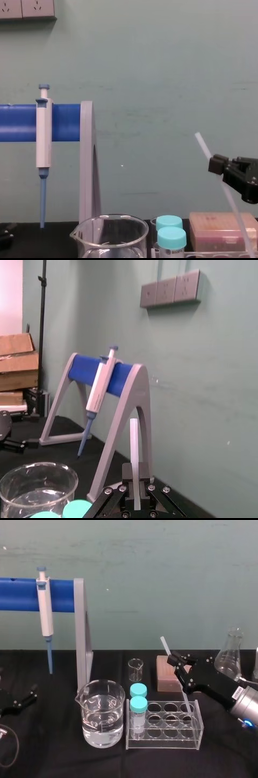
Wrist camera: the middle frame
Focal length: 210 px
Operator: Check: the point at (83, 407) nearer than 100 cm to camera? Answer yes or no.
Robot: Yes.
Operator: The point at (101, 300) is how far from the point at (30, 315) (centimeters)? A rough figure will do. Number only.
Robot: 136
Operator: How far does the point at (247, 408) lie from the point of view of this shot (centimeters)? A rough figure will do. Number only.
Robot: 60
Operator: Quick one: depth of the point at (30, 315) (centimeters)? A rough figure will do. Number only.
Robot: 215
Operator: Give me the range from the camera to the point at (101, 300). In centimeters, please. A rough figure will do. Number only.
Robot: 113
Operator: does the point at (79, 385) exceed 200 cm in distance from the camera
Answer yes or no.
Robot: No.
